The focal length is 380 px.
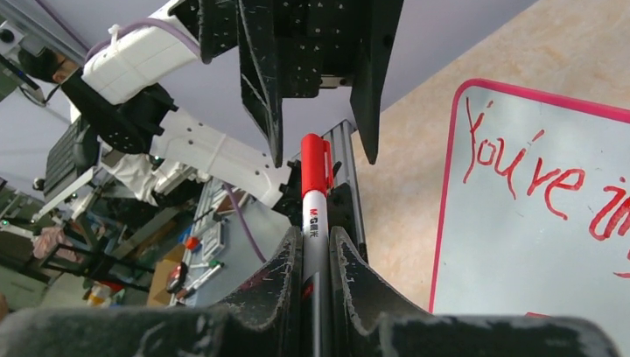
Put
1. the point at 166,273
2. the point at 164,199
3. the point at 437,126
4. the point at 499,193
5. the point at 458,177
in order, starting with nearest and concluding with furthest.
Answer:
the point at 499,193 < the point at 458,177 < the point at 437,126 < the point at 164,199 < the point at 166,273

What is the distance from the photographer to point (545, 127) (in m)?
0.237

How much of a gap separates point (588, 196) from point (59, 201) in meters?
1.017

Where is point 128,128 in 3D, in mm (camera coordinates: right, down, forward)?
(-240, -65, 496)

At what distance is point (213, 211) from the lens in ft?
3.575

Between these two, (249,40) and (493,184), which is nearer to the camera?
(249,40)

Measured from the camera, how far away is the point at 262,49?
0.792 ft

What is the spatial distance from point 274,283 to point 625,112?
21.0 centimetres

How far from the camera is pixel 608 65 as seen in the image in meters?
0.476

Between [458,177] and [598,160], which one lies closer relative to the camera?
[598,160]

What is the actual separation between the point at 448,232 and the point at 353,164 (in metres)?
0.419

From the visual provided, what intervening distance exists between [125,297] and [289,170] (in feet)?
11.329

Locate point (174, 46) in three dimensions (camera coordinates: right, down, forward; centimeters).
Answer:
(-14.6, -13.7, 40.0)

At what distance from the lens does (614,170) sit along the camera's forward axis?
0.657 ft

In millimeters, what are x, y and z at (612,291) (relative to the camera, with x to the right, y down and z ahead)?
(174, 66, 211)

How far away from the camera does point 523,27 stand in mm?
636

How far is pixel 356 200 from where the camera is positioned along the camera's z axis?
0.688 meters

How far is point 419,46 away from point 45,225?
3283mm

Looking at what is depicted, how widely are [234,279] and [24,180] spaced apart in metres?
3.482

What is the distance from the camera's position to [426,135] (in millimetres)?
655

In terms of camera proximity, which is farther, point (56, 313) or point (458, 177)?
point (458, 177)

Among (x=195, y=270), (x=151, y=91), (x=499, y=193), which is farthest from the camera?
(x=195, y=270)

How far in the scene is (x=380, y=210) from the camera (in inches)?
24.77
